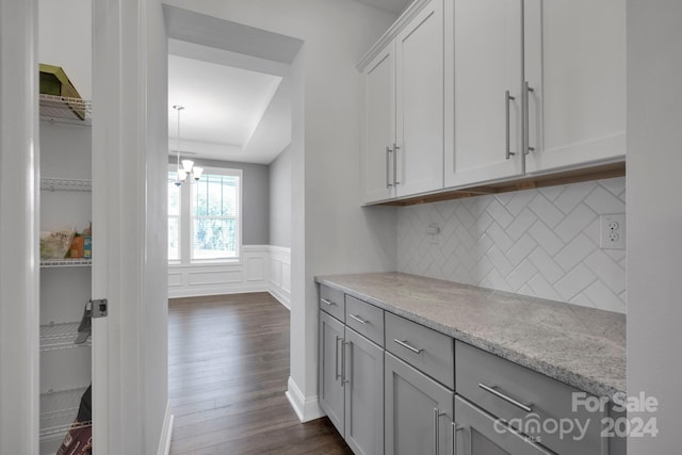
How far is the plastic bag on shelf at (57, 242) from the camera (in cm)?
143.6
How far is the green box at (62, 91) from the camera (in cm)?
132.3
